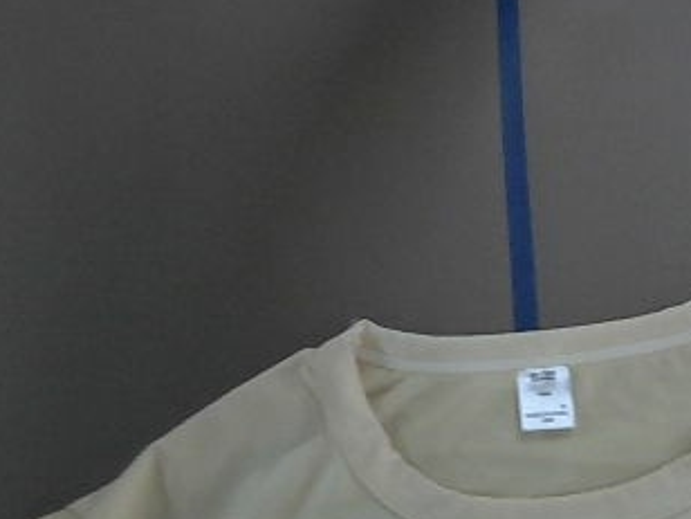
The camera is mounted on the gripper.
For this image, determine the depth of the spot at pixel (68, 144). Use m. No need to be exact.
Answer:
Approximately 0.49 m.
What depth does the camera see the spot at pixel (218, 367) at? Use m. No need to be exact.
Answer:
The spot at pixel (218, 367) sits about 0.44 m away.
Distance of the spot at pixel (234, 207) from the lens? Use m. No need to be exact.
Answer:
About 0.46 m.
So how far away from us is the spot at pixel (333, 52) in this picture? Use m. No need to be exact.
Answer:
0.48 m.
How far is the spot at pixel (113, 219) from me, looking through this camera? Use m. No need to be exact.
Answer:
Approximately 0.47 m.
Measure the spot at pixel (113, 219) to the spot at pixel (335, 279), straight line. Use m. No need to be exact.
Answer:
Straight line: 0.11 m.
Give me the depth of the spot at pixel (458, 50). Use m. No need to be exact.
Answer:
0.47 m.
